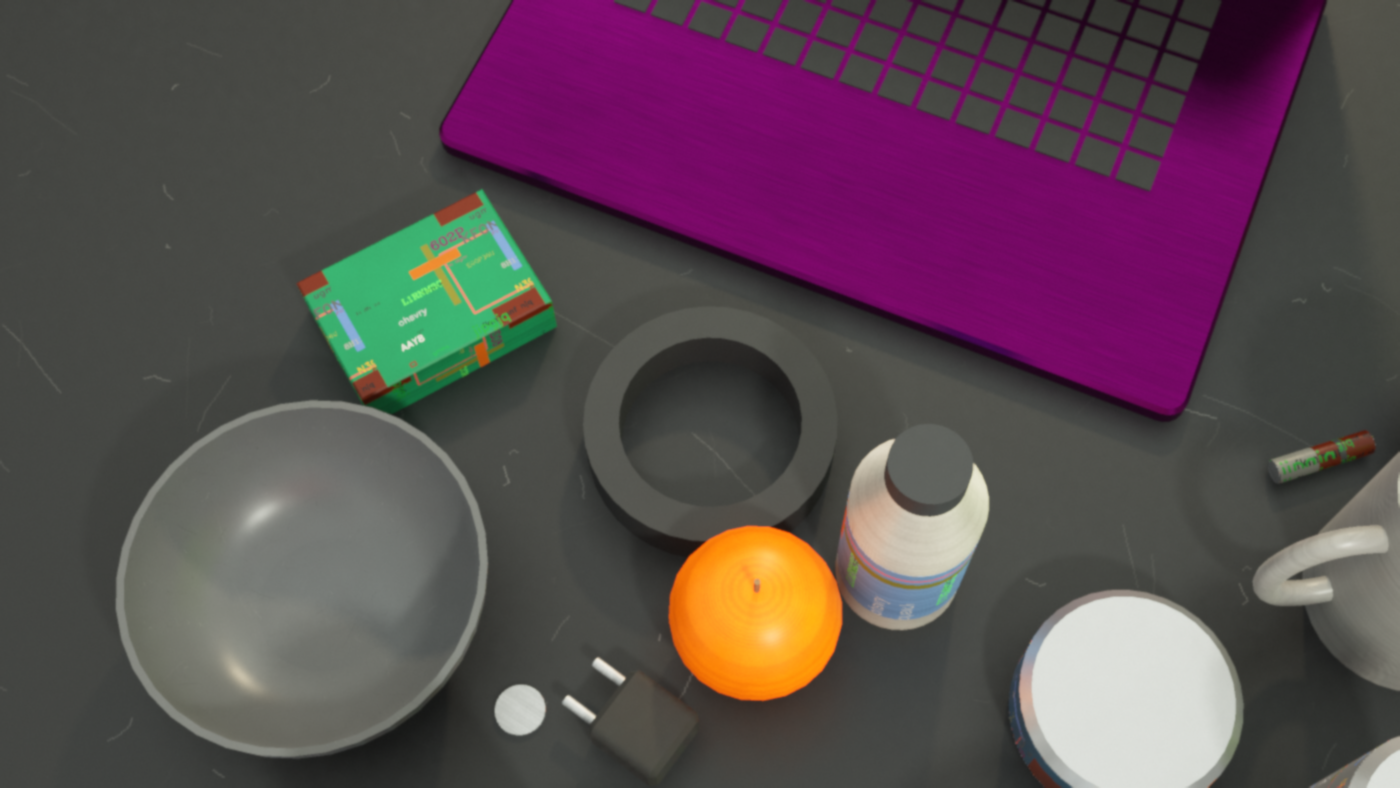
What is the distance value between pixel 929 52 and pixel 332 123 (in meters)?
0.280

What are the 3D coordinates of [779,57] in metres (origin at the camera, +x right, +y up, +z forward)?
(0.037, 0.156, 0.790)

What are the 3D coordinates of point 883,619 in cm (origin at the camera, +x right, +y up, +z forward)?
(7.4, -9.1, 68.4)

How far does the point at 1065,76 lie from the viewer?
2.573 feet

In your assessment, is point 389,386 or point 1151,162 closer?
point 389,386

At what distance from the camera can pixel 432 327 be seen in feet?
2.366

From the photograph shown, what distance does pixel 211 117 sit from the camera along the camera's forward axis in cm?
79.6

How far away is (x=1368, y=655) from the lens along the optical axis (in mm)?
666

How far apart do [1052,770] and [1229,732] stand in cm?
6.8

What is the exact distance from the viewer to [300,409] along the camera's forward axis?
2.242ft

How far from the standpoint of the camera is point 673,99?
2.568ft

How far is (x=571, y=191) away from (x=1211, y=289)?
28.5cm

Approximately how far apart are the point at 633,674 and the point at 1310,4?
17.67 inches

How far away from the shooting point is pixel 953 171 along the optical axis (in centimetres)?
76.6

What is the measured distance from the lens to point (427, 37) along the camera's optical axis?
812mm

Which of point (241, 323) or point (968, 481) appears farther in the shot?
point (241, 323)

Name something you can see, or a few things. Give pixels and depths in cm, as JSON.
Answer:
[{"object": "mug", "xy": [1349, 585], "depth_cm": 65.0}, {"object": "can", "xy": [1125, 696], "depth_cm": 64.7}]

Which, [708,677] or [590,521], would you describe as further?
[590,521]
